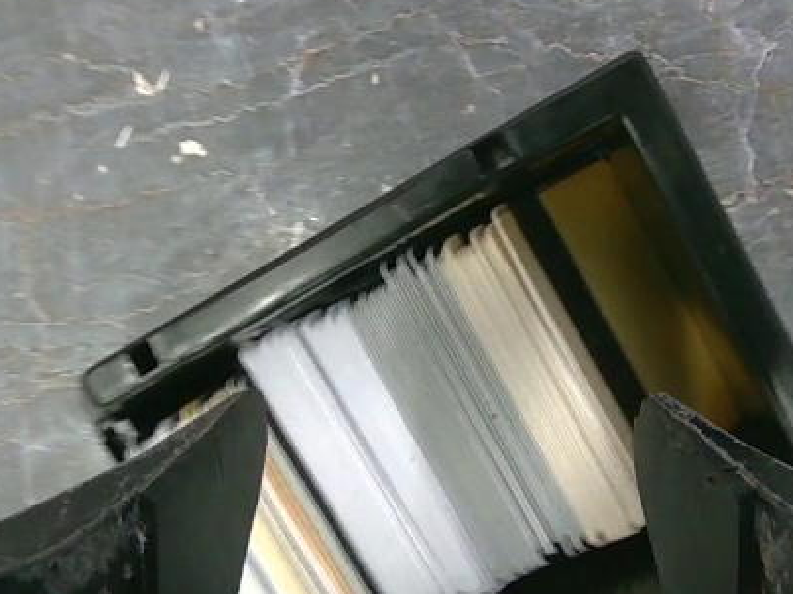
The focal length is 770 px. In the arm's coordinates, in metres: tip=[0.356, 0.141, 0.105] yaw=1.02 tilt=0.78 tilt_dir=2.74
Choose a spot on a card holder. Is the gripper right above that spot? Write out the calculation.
Card holder: at (575, 223)
Spot straight below the gripper: (473, 369)
Error right in the image ≈ 0.025 m
Error up in the image ≈ 0.035 m
Image right, in the arm's axes = (cos(yaw), sin(yaw)) = (cos(1.02), sin(1.02)) = (0.523, 0.852)
Image up, in the arm's axes = (-sin(yaw), cos(yaw)) = (-0.852, 0.523)
Move = error right * image right + error up * image up = 0.025 * (0.523, 0.852) + 0.035 * (-0.852, 0.523) = (-0.017, 0.040) m
Target = tip + move = (0.356, 0.141) + (-0.017, 0.040) = (0.339, 0.181) m
Distance to move = sqrt((-0.017)^2 + 0.040^2) = 0.043 m
Lined up (within 0.02 m)? 0.043 >= 0.02, so no
